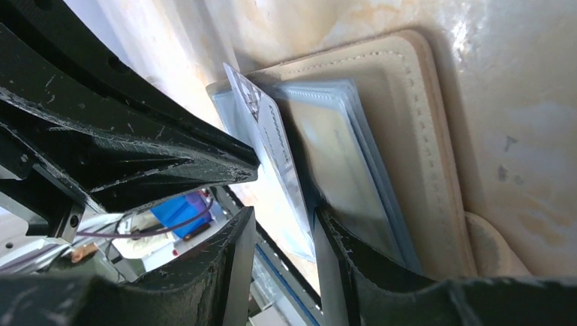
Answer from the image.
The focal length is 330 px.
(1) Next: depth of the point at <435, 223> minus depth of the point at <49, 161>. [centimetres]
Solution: -4.9
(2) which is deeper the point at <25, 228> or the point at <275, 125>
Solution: point at <25, 228>
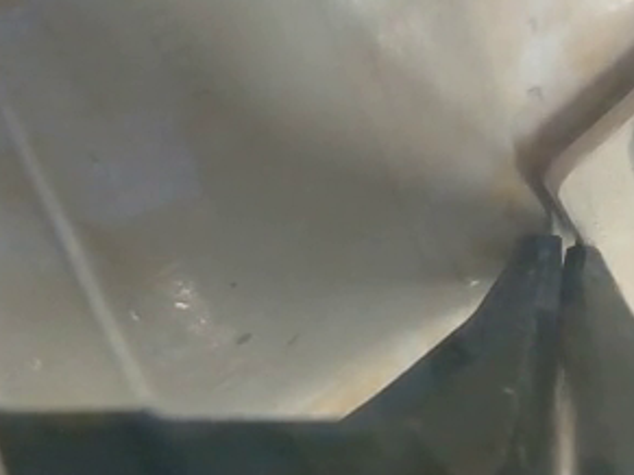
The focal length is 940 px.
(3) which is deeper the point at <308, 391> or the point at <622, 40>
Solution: point at <308, 391>
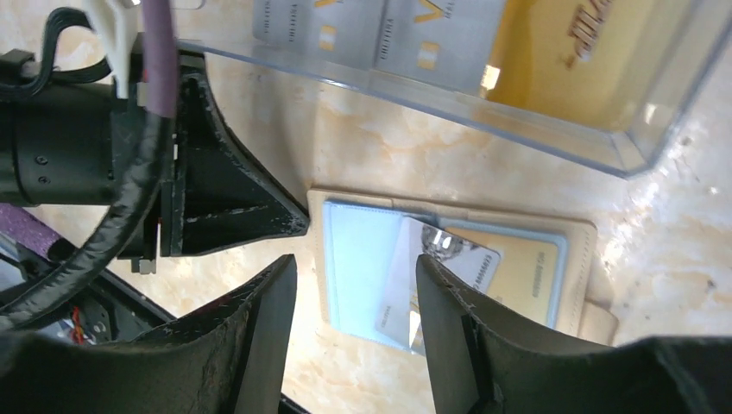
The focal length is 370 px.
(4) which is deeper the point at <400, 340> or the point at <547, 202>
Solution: point at <400, 340>
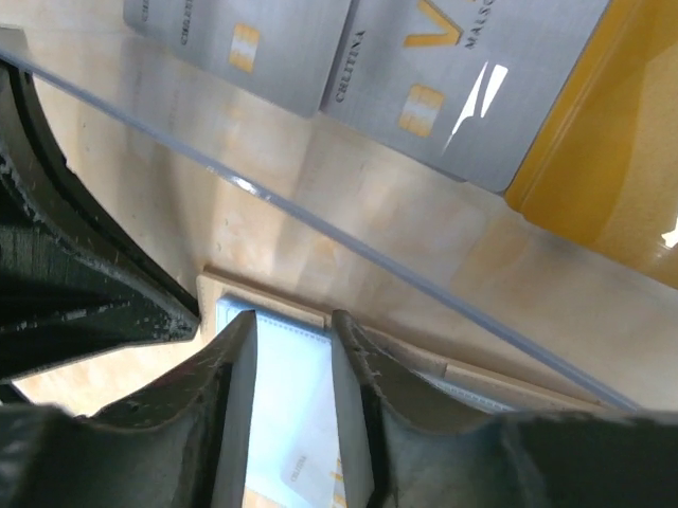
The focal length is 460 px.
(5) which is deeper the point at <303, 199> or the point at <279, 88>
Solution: point at <303, 199>
